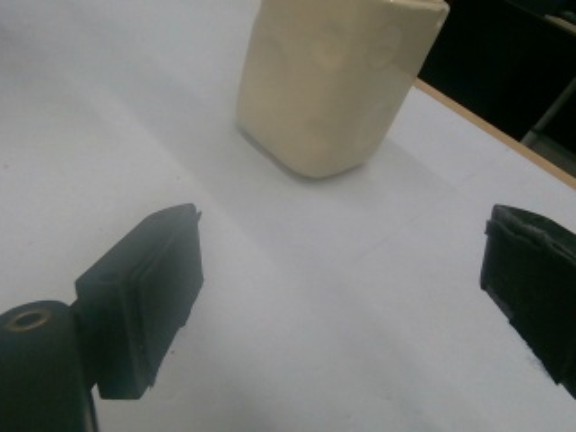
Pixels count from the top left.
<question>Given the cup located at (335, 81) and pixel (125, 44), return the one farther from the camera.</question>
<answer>Of the cup located at (335, 81) and pixel (125, 44), the one with the larger depth is pixel (125, 44).</answer>
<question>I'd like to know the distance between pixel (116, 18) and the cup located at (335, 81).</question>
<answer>The real-world distance between pixel (116, 18) and the cup located at (335, 81) is approximately 235 mm.</answer>
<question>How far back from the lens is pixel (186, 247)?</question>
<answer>In camera coordinates, pixel (186, 247) has a depth of 90 mm.</answer>
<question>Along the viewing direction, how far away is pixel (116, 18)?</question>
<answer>Pixel (116, 18) is at a depth of 328 mm.</answer>
